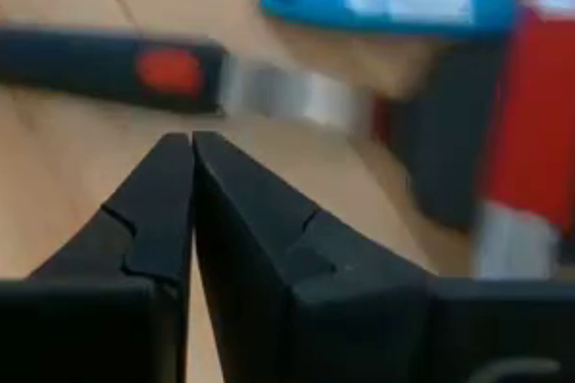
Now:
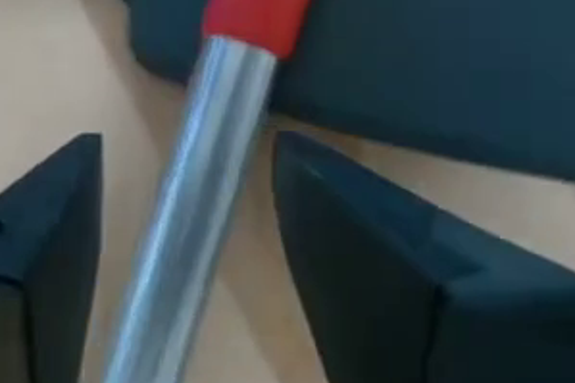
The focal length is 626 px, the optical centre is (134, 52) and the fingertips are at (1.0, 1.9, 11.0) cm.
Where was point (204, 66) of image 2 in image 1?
[489, 226]
